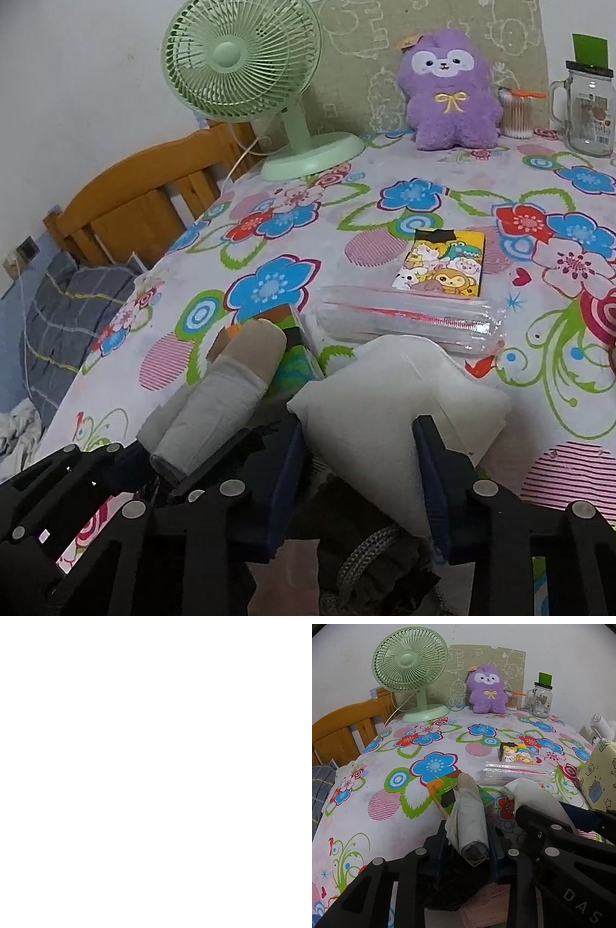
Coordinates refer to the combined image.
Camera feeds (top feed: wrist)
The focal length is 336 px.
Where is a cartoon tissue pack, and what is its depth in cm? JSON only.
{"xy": [441, 267], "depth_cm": 19.6}
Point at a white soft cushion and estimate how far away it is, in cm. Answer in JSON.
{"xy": [404, 398], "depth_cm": 11.9}
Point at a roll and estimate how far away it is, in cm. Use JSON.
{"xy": [230, 387], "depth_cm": 13.8}
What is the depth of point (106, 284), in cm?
72.9
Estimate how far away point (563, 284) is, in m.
0.198
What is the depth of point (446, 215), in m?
0.281
